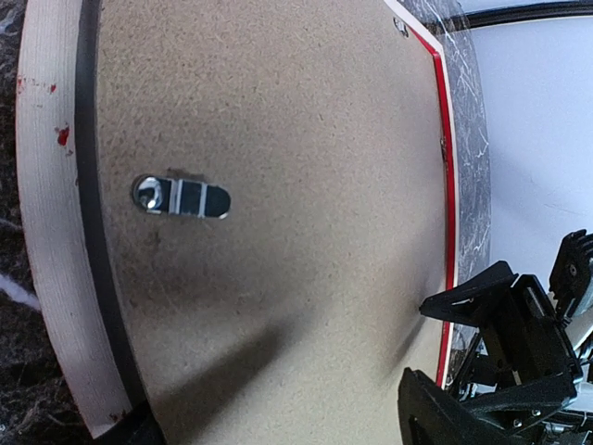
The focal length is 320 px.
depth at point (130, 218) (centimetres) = 7
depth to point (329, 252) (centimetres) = 13
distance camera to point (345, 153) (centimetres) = 14
